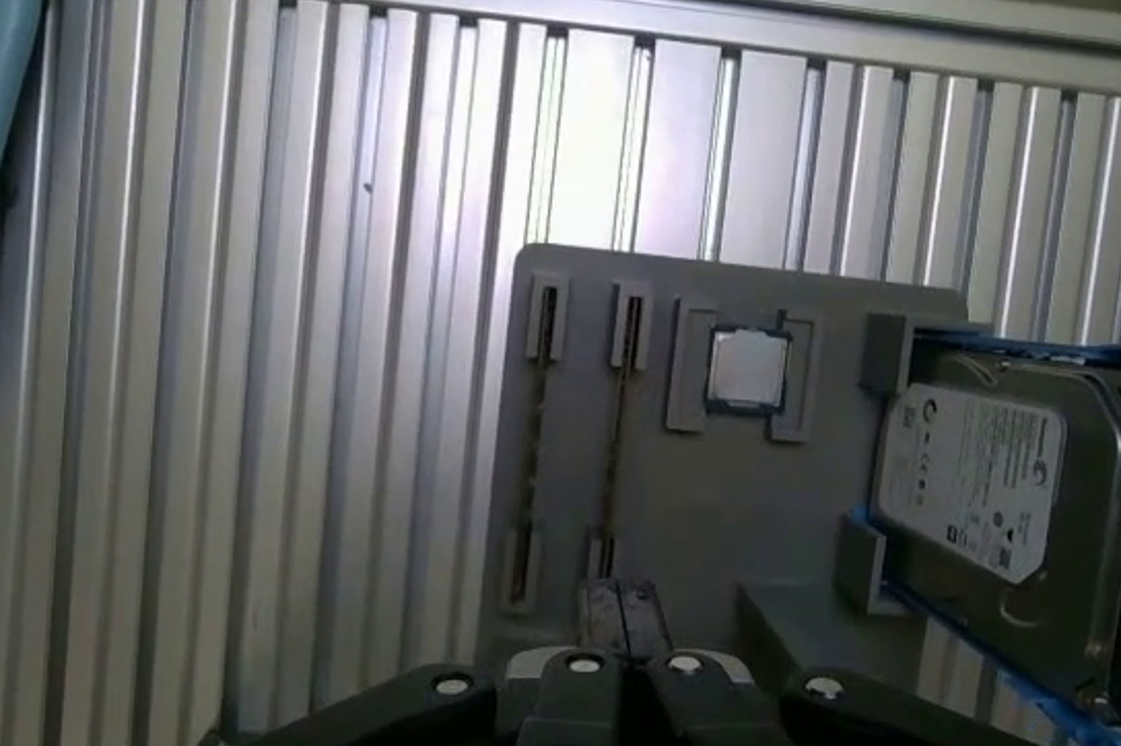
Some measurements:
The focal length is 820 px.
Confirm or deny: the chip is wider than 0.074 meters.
nope
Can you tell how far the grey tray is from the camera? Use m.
Its depth is about 0.368 meters.
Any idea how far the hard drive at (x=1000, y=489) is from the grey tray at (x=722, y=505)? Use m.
It's about 0.122 meters.
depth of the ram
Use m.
Maybe 0.363 meters.
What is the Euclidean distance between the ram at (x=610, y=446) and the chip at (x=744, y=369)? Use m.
That's roughly 0.067 meters.
